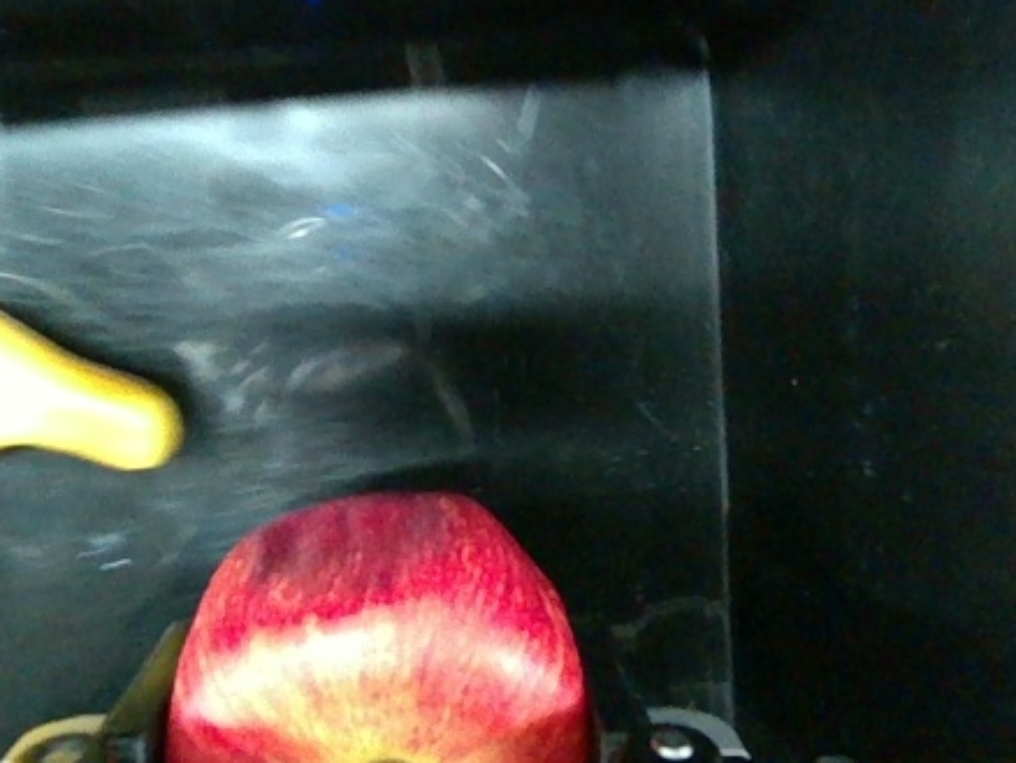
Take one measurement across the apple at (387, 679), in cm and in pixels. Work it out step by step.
Actual span ≈ 6.1 cm
Opposite edges: (175, 679), (585, 679)
Apparent span = 585 − 175 = 410 px
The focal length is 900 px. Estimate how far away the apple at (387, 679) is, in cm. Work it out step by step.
Distance = focal length × actual span ÷ apparent span = 900 × 6.1 ÷ 410 = 13.4 cm
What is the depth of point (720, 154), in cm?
20.7
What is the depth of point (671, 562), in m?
0.227
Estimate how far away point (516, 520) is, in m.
0.220
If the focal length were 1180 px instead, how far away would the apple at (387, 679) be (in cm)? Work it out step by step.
Distance = focal length × actual span ÷ apparent span = 1180 × 6.1 ÷ 410 = 17.6 cm
